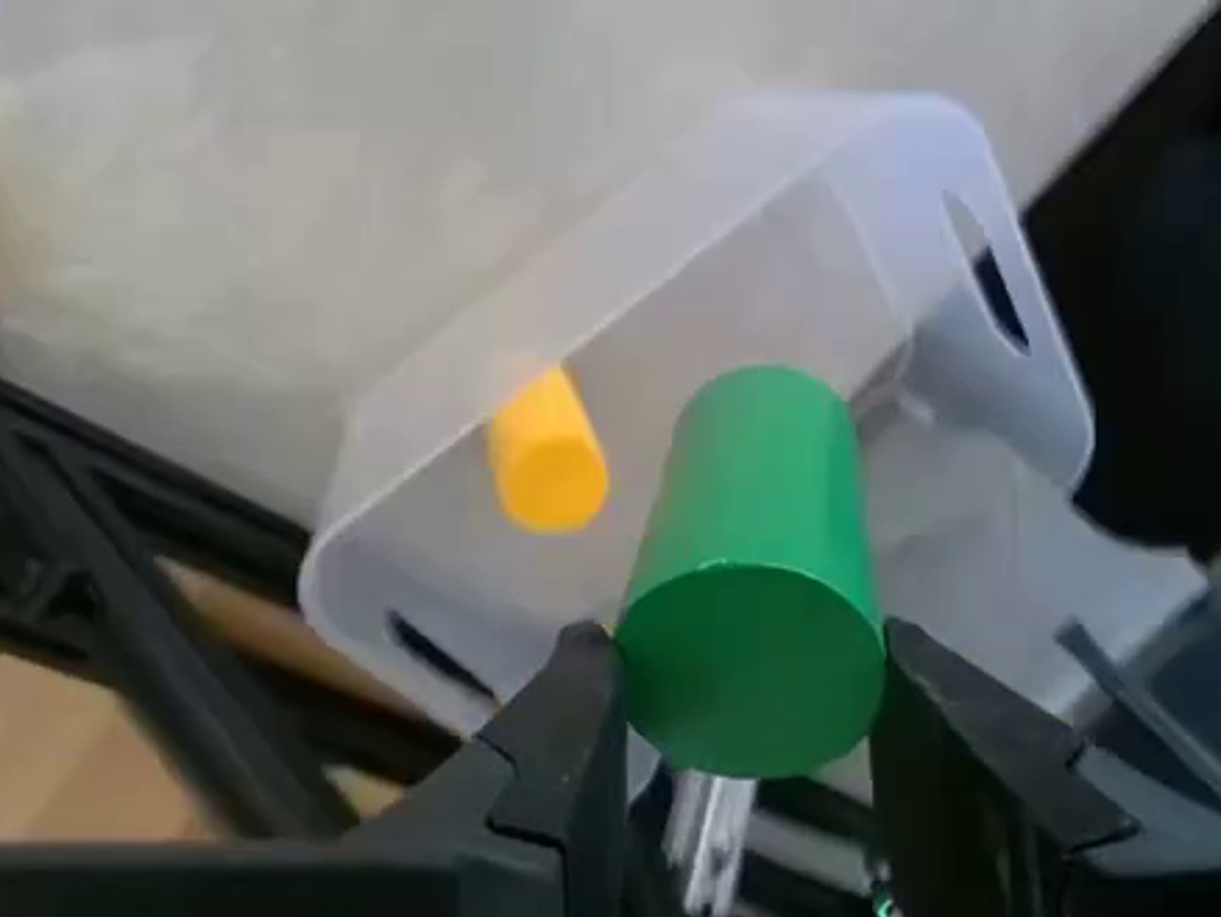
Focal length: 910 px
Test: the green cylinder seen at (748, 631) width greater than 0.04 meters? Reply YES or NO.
NO
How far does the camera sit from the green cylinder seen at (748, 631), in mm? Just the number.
98
